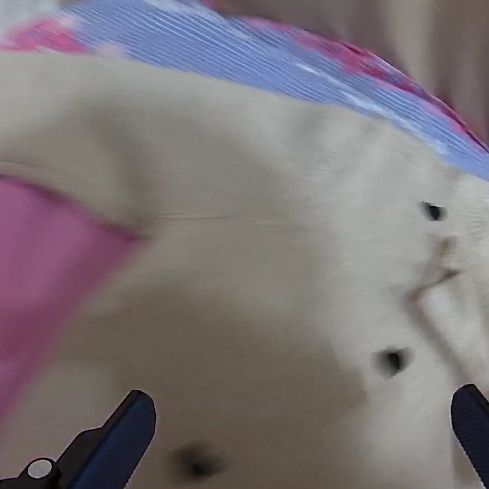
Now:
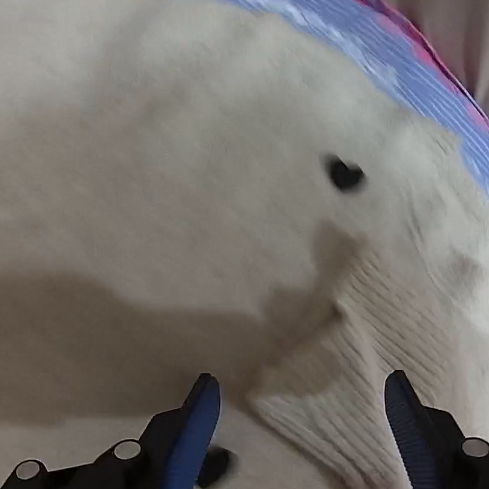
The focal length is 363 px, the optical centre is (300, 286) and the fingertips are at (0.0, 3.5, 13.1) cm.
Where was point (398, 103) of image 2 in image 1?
[452, 166]
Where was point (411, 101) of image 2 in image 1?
[457, 163]
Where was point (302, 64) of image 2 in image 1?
[400, 149]
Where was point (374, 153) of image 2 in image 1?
[447, 199]
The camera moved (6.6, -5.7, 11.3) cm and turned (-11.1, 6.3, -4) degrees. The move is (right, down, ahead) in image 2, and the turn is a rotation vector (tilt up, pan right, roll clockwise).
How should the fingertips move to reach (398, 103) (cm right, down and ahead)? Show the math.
In image 1: (452, 166)
Lens distortion: too large to triangulate
Depth by eye ≈ 18.7 cm
Right of the camera ≈ 5.7 cm
Down from the camera ≈ -10.7 cm
From the fingertips = (right, down, depth) - fingertips = (5.7, -10.7, 18.7) - (0.0, 3.5, 13.1) = (5.7, -14.2, 5.6) cm
If I closed now, would that point be between the fingertips? no
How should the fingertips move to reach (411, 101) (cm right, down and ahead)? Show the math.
In image 1: (457, 163)
Lens distortion: too large to triangulate
Depth by eye ≈ 24.2 cm
Right of the camera ≈ 8.5 cm
Down from the camera ≈ -14.1 cm
From the fingertips = (right, down, depth) - fingertips = (8.5, -14.1, 24.2) - (0.0, 3.5, 13.1) = (8.5, -17.6, 11.1) cm
If I closed now, would that point be between the fingertips? no
